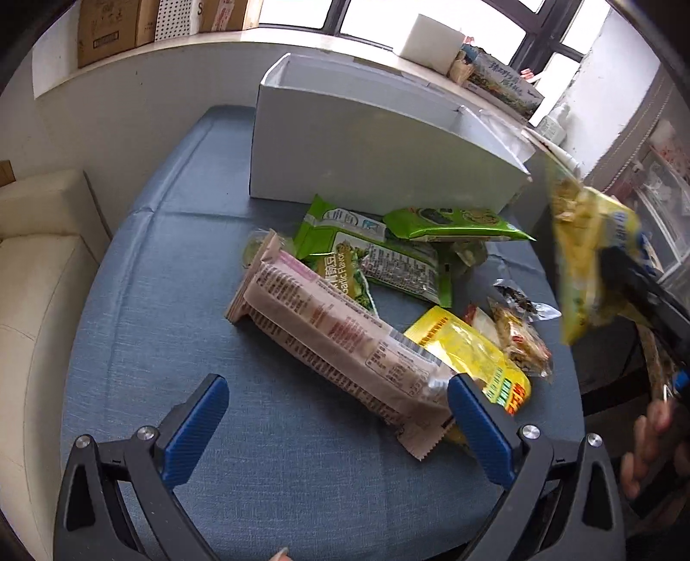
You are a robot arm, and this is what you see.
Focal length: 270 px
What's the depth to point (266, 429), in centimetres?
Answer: About 15.2 centimetres.
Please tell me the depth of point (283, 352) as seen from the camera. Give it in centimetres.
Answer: Somewhere near 18.1 centimetres.
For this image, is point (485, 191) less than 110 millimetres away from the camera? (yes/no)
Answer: No
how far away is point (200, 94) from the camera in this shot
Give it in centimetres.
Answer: I'd say 31.8 centimetres.
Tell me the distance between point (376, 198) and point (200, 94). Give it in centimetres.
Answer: Close to 39.6 centimetres.
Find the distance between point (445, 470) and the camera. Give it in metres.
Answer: The camera is 0.165 metres from point (445, 470).
